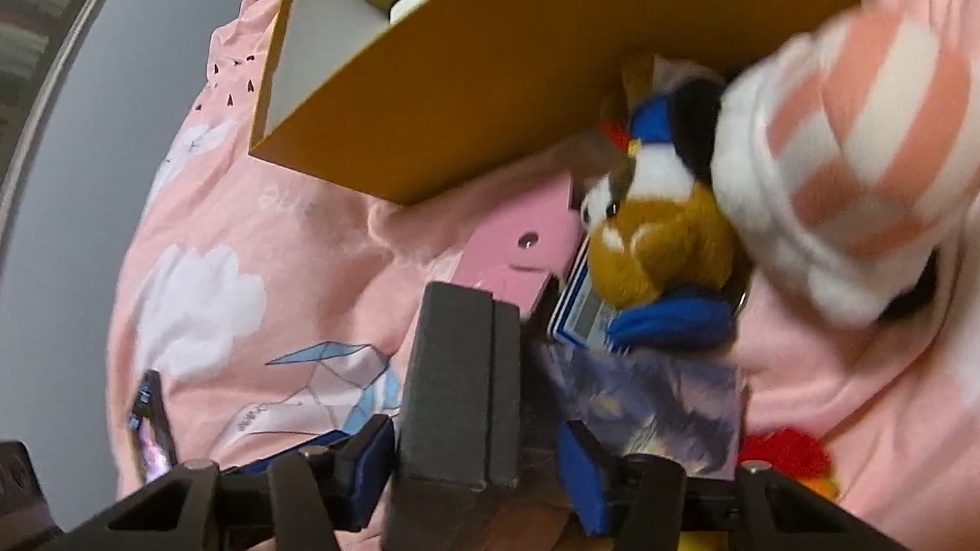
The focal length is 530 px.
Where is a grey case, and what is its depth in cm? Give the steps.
Location: (453, 382)
Endpoints: (397, 416), (520, 431)
Size in the image = sqrt((520 - 397)**2 + (431 - 416)**2) = 124 px
Real size ~ 3.1 cm
Distance from the camera = focal length * real size / size in the image = 530 * 3.1 / 124 = 13.2 cm
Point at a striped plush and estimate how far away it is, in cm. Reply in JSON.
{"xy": [865, 155], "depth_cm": 7.8}
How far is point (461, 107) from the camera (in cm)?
23.7
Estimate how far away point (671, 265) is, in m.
0.166
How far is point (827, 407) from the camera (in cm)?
15.3
